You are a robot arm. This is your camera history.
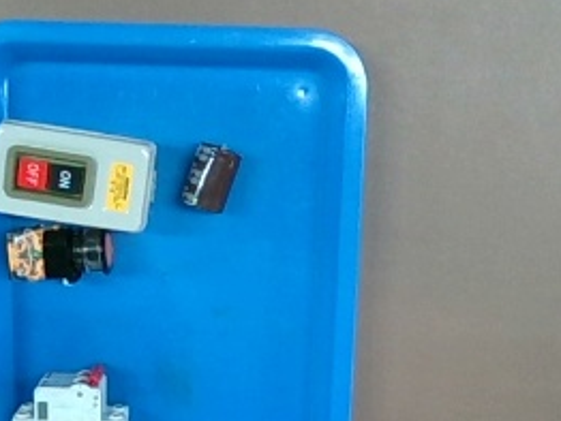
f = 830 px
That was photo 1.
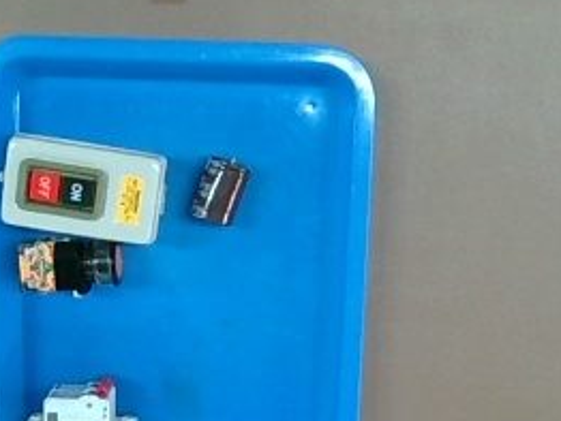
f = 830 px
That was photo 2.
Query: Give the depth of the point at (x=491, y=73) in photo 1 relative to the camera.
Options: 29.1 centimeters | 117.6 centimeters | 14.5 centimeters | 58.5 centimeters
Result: 58.5 centimeters
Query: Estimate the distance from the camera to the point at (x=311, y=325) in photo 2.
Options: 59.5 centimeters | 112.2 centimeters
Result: 59.5 centimeters
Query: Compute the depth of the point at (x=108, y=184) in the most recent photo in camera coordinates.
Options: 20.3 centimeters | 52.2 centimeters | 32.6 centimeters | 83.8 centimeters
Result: 52.2 centimeters
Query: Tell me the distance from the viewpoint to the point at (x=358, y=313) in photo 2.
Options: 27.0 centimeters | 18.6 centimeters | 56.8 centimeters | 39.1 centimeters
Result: 56.8 centimeters
